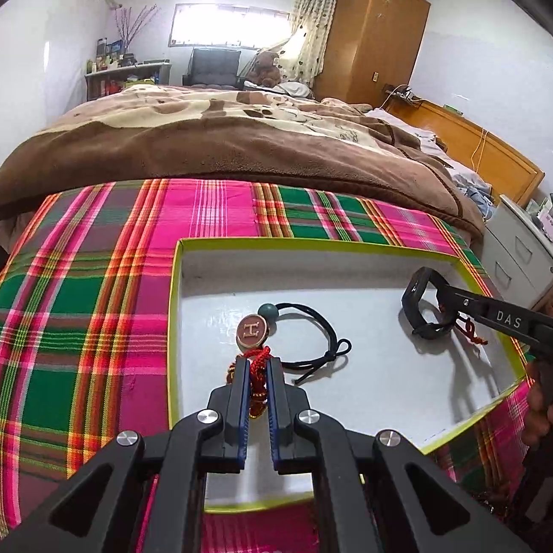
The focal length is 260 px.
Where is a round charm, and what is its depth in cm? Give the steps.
Location: (252, 331)
Opposite edges: (236, 331), (267, 331)
Size in the image = 267 − 236 = 31 px
Real size ≈ 1.9 cm
Distance from the camera = focal length × real size ÷ size in the image = 260 × 1.9 ÷ 31 = 15.9 cm
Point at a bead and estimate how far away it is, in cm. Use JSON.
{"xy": [268, 312], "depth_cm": 16.3}
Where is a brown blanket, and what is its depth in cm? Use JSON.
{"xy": [146, 131], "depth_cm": 49.2}
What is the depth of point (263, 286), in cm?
18.8
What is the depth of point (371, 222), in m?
0.29
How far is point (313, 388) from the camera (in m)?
0.14
